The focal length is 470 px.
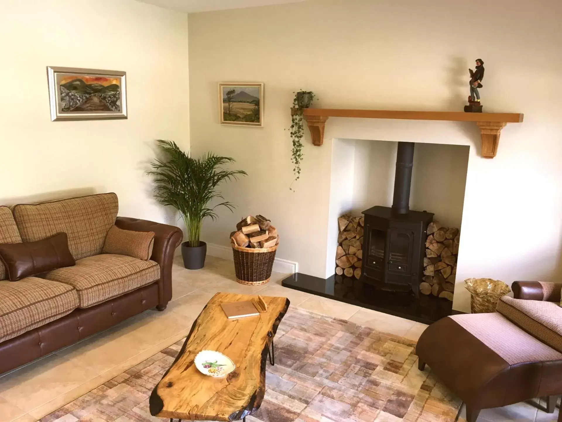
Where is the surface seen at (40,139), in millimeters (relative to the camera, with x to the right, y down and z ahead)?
(-1911, -564, 3750)

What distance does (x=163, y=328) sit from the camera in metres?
3.54

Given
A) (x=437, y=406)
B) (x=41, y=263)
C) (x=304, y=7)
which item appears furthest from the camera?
(x=304, y=7)

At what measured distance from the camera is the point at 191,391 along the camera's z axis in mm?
2039

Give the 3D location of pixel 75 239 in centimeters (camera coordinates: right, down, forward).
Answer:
(-159, 22, 365)

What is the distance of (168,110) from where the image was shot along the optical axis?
483 centimetres

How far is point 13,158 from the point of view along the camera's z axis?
3.59m

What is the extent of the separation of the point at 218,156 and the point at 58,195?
158cm

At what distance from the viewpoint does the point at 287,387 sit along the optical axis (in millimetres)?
2807

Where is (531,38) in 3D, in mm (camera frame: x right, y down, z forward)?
(1729, -1191, 3262)

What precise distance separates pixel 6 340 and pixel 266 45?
3.19m

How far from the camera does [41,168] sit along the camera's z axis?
3.78m

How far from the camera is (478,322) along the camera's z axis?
2805 mm

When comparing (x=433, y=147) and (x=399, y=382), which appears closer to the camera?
(x=399, y=382)

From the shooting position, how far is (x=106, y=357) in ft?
10.2

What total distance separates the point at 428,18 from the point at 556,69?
979mm

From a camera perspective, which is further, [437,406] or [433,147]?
[433,147]

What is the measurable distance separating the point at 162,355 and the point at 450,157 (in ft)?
9.24

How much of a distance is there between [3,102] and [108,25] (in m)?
1.18

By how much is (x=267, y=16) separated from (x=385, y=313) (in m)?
2.84

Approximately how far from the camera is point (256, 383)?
2.12 m

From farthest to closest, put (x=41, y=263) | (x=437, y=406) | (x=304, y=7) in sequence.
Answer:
1. (x=304, y=7)
2. (x=41, y=263)
3. (x=437, y=406)
